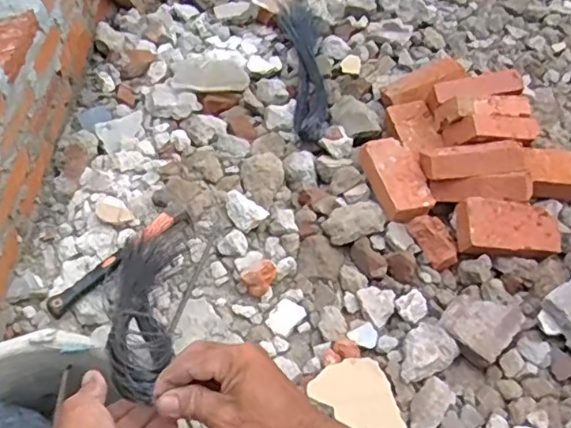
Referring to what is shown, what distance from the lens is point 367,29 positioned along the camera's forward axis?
1.382 meters

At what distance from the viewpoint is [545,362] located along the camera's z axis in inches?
32.94

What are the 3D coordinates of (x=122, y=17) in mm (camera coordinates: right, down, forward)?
(-396, -478, 1413)

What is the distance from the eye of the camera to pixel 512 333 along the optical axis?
842 mm

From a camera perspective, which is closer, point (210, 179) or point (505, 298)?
point (505, 298)

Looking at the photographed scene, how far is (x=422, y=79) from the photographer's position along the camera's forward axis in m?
1.165

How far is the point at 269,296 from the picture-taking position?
0.903 metres

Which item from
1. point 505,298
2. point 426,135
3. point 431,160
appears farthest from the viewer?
point 426,135

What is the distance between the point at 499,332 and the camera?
33.13 inches

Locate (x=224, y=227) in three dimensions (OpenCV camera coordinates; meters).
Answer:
(-0.101, 0.023, 0.971)

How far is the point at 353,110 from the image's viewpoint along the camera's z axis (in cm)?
117.1

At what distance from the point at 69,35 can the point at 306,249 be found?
2.086ft

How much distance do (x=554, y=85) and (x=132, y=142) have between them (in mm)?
943

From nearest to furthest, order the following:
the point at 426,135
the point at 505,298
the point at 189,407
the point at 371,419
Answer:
the point at 189,407 < the point at 371,419 < the point at 505,298 < the point at 426,135

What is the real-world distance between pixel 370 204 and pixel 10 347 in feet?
1.987

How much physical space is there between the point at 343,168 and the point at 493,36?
2.100 ft

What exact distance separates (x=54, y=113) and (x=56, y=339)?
1.923 ft

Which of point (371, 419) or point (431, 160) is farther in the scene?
point (431, 160)

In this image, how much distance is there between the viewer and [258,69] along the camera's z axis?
1299mm

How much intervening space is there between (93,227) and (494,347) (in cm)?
63.1

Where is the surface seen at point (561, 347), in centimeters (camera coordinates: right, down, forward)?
(39.6, 19.2, 85.0)

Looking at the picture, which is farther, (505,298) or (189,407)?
(505,298)

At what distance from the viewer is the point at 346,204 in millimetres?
1012
